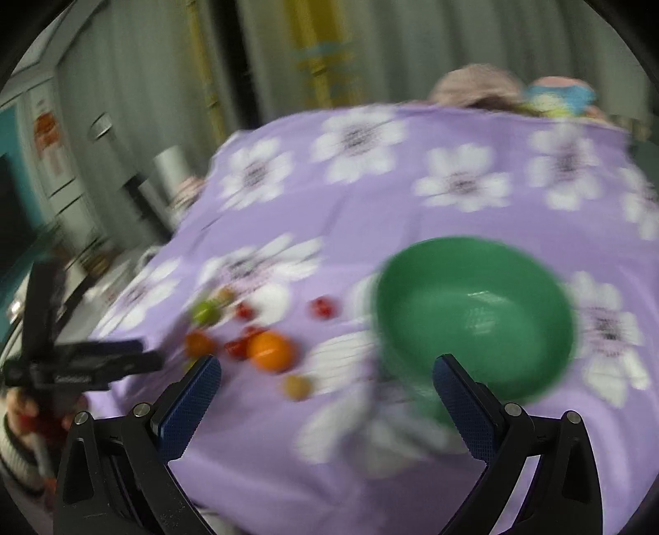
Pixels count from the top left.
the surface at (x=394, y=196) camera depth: 524 mm.
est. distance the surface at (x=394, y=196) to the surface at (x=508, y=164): 324 mm.
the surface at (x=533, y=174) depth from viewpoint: 432 mm.
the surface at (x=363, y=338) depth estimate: 239 mm.
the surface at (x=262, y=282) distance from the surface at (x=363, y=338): 194 mm.
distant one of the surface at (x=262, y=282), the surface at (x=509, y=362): The surface at (x=262, y=282).
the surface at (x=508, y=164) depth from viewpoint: 461 mm.
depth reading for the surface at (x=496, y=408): 62 mm.
